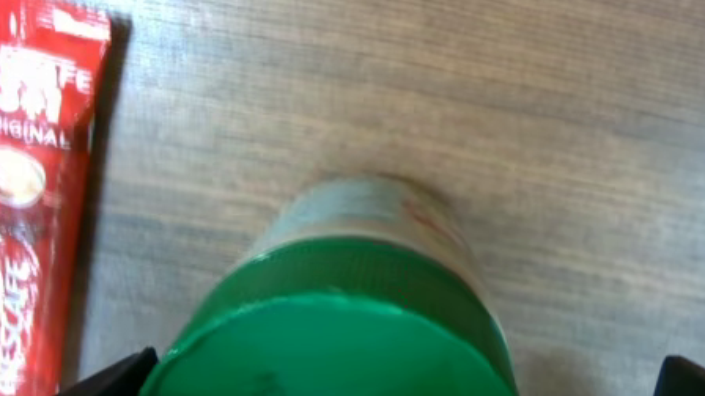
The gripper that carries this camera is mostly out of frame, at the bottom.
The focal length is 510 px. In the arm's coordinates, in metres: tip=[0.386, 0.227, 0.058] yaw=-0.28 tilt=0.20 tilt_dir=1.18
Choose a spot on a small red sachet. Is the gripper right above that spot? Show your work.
Small red sachet: pixel (41, 36)
Going straight down, the gripper lands at: (407, 380)
Error right in the image ≈ -0.099 m
Error up in the image ≈ 0.065 m
Image right, in the arm's axes = (cos(yaw), sin(yaw)) = (cos(-0.28), sin(-0.28)) = (0.961, -0.276)
Image up, in the arm's axes = (-sin(yaw), cos(yaw)) = (0.276, 0.961)
Move = error right × image right + error up × image up = -0.099 × (0.961, -0.276) + 0.065 × (0.276, 0.961) = (-0.077, 0.090) m
New position = tip + move = (0.386, 0.227) + (-0.077, 0.090) = (0.309, 0.317) m
Length of the move = √((-0.077)² + 0.090²) = 0.118 m
Lined up (within 0.02 m)? 0.118 ≥ 0.02, so no
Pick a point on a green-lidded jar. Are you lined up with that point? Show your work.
Green-lidded jar: pixel (331, 376)
Going straight down, the gripper lands at: (407, 380)
Error right in the image ≈ -0.011 m
Error up in the image ≈ 0.014 m
Image right, in the arm's axes = (cos(yaw), sin(yaw)) = (cos(-0.28), sin(-0.28)) = (0.961, -0.276)
Image up, in the arm's axes = (-sin(yaw), cos(yaw)) = (0.276, 0.961)
Move = error right × image right + error up × image up = -0.011 × (0.961, -0.276) + 0.014 × (0.276, 0.961) = (-0.007, 0.016) m
New position = tip + move = (0.386, 0.227) + (-0.007, 0.016) = (0.379, 0.243) m
Length of the move = √((-0.007)² + 0.016²) = 0.017 m
Lined up (within 0.02 m)? 0.017 < 0.02, so yes
